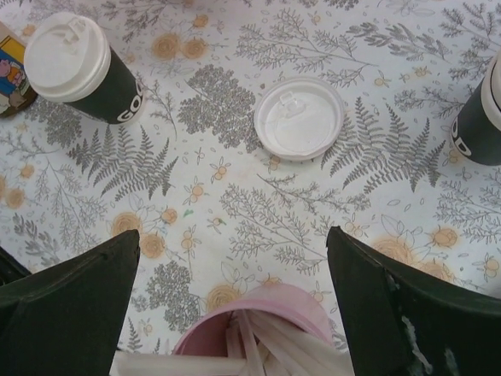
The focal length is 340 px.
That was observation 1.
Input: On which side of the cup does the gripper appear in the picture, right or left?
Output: Right.
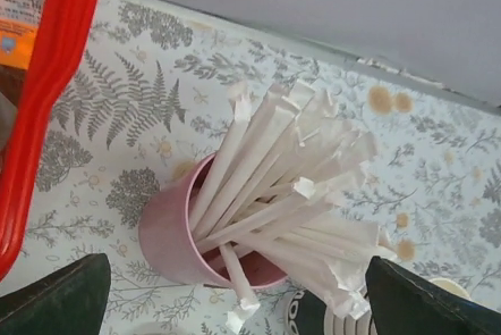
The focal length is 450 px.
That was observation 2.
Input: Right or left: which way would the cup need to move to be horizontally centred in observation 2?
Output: Right.
